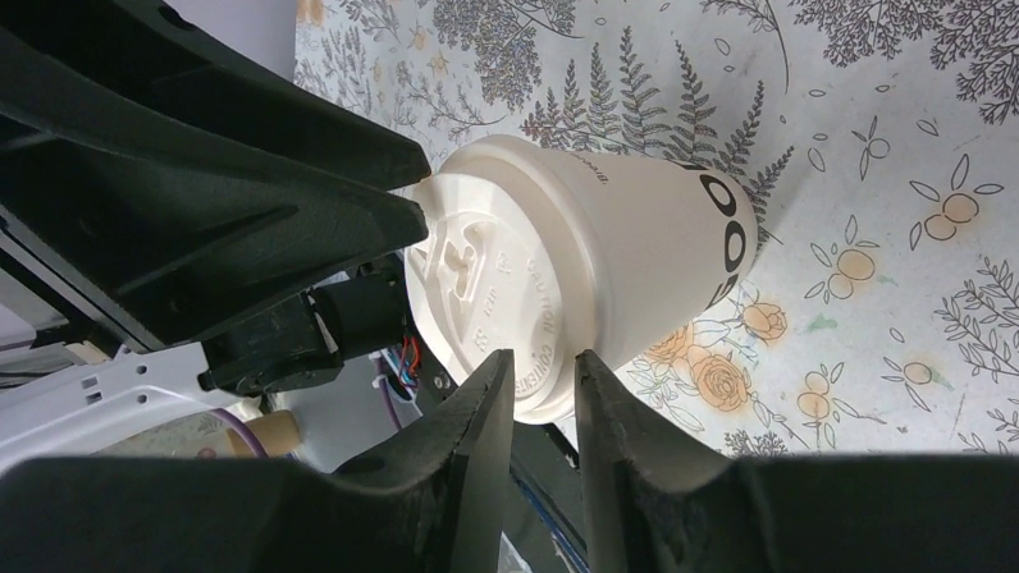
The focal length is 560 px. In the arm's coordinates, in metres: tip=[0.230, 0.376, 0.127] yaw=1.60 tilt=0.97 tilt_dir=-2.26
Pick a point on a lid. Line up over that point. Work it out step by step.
Lid: pixel (483, 289)
Going straight down, the gripper lands at: (635, 319)
Offset right in the image ~ -0.029 m
Offset up in the image ~ 0.012 m
Image right, in the arm's axes = (cos(yaw), sin(yaw)) = (cos(1.60), sin(1.60)) = (-0.029, 1.000)
Image up, in the arm's axes = (-sin(yaw), cos(yaw)) = (-1.000, -0.029)
Move = offset right * image right + offset up * image up = -0.029 * (-0.029, 1.000) + 0.012 * (-1.000, -0.029) = (-0.011, -0.029) m
New position = tip + move = (0.230, 0.376) + (-0.011, -0.029) = (0.219, 0.347) m
Distance to move = sqrt((-0.011)**2 + (-0.029)**2) = 0.031 m
Lined up before the move (within 0.02 m)? 0.031 >= 0.02, so no
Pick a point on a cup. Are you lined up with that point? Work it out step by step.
Cup: pixel (588, 247)
Going straight down, the gripper lands at: (635, 319)
Offset right in the image ~ 0.005 m, ignoring height (the point only appears left of the landing spot because of the viewpoint)
Offset up in the image ~ 0.029 m
Image right, in the arm's axes = (cos(yaw), sin(yaw)) = (cos(1.60), sin(1.60)) = (-0.029, 1.000)
Image up, in the arm's axes = (-sin(yaw), cos(yaw)) = (-1.000, -0.029)
Move = offset right * image right + offset up * image up = 0.005 * (-0.029, 1.000) + 0.029 * (-1.000, -0.029) = (-0.029, 0.004) m
New position = tip + move = (0.230, 0.376) + (-0.029, 0.004) = (0.201, 0.380) m
Distance to move = sqrt((-0.029)**2 + 0.004**2) = 0.029 m
Lined up (within 0.02 m)? 0.029 >= 0.02, so no
